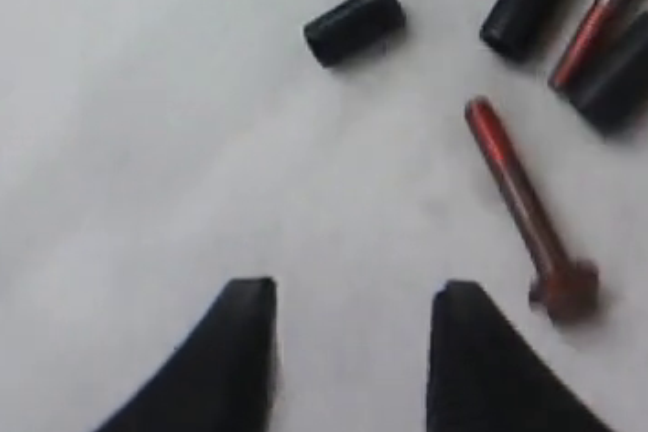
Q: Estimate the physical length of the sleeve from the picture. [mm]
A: My estimate is 35 mm.
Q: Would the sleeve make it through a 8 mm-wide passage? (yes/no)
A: no
